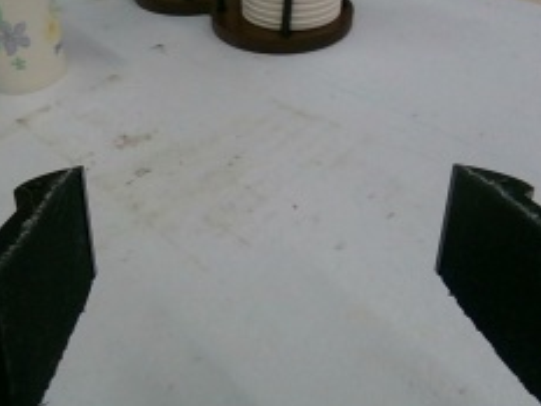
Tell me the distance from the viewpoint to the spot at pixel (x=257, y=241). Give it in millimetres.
228 mm

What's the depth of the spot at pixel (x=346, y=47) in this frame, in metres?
0.366 m

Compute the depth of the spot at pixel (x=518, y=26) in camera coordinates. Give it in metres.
0.388 m

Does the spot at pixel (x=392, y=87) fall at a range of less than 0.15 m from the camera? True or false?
false

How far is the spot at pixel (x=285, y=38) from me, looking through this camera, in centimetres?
35.4 cm

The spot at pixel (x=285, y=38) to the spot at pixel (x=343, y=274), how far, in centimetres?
20.0 cm

